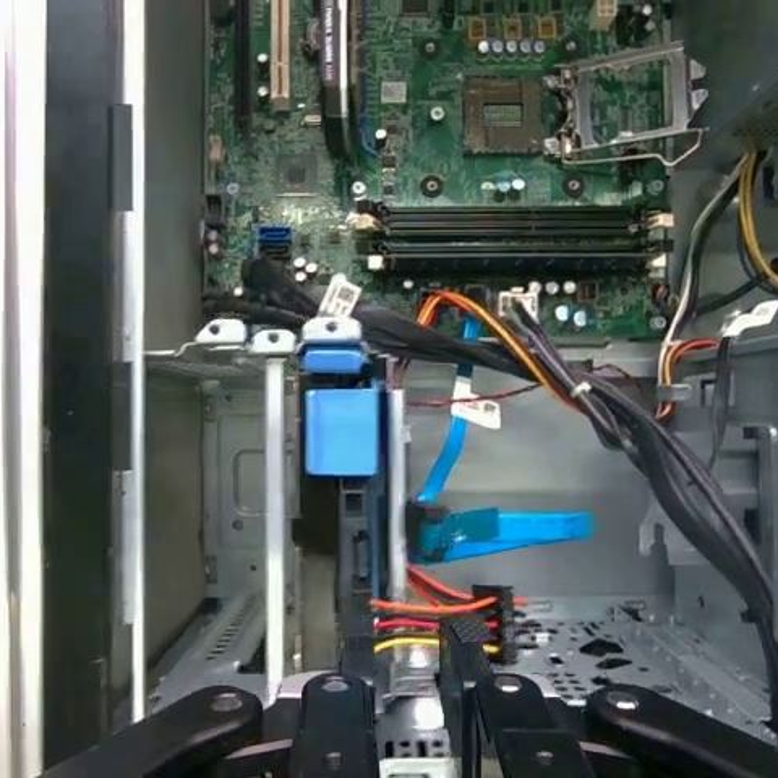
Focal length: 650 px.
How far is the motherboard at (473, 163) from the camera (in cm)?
34.4
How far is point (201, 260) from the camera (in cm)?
33.6
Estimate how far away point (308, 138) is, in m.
0.342
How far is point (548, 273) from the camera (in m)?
0.331
